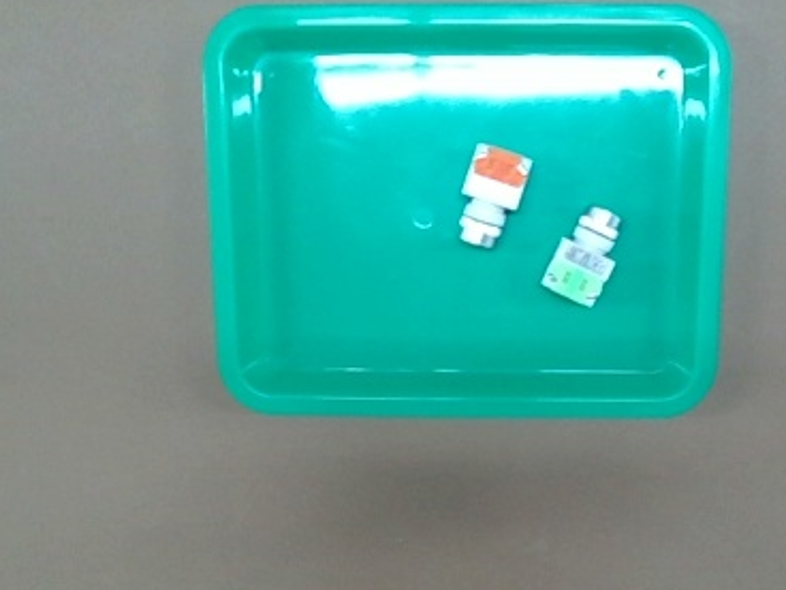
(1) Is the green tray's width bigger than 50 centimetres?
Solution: no
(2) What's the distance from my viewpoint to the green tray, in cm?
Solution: 54.8 centimetres
